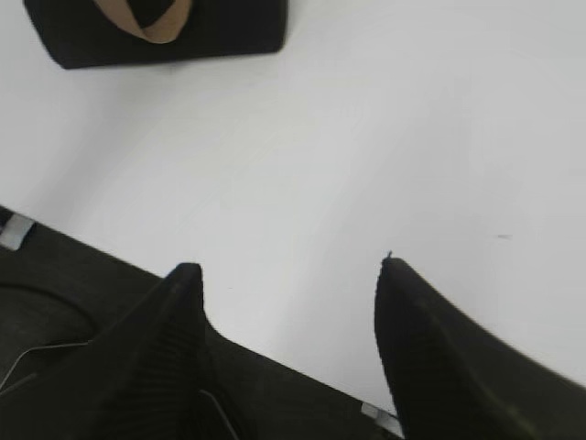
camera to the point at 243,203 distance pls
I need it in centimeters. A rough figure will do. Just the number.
42

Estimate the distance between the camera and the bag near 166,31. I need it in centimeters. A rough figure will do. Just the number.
43

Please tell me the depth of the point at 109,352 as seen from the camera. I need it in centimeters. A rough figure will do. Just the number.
8

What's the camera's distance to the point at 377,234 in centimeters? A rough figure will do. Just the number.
41

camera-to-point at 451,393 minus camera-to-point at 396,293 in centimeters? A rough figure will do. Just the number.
-3

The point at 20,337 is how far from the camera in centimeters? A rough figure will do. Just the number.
115

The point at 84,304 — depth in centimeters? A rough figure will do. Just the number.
117

